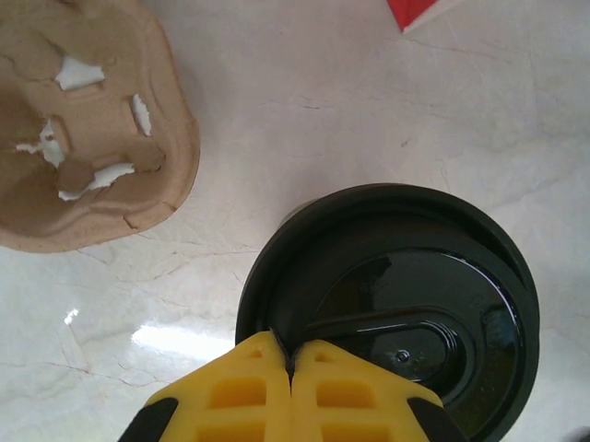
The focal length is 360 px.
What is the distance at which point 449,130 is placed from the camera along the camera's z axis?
0.20 metres

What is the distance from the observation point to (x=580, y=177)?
216mm

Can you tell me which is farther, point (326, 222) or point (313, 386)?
point (326, 222)

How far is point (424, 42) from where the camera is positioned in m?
0.20

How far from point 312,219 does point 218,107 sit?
0.13 metres

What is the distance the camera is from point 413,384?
2.66 inches

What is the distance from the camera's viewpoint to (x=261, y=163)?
199mm

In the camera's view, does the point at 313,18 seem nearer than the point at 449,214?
No

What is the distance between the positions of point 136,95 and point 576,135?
0.25m

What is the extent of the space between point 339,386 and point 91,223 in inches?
4.98

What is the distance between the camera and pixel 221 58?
189 mm

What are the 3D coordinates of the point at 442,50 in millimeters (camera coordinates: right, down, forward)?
(84, -95, 198)

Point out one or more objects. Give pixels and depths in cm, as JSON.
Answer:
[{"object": "brown cardboard carrier", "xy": [82, 138], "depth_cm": 18.8}]

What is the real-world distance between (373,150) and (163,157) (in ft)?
0.38

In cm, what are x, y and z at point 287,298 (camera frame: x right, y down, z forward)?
(-0.1, 1.9, 8.8)

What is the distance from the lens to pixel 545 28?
0.657 ft

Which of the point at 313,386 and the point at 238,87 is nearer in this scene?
the point at 313,386

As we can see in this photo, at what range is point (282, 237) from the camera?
0.09 m
